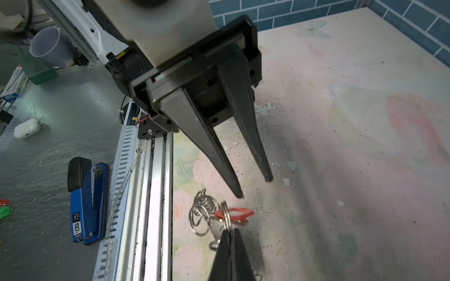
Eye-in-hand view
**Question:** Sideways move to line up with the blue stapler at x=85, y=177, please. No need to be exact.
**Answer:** 28cm left

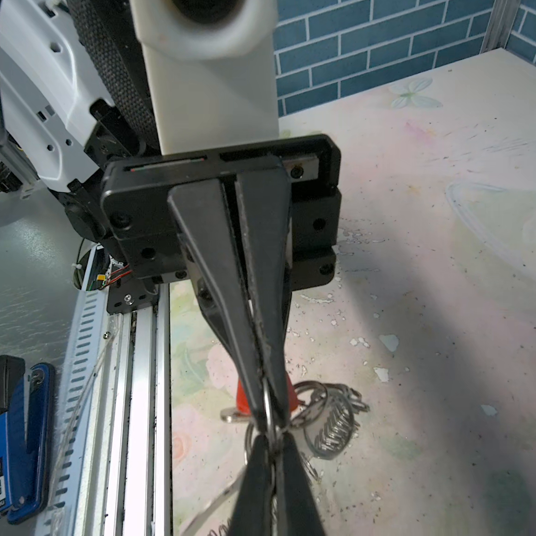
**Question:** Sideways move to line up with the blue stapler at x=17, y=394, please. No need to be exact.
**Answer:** 28cm left

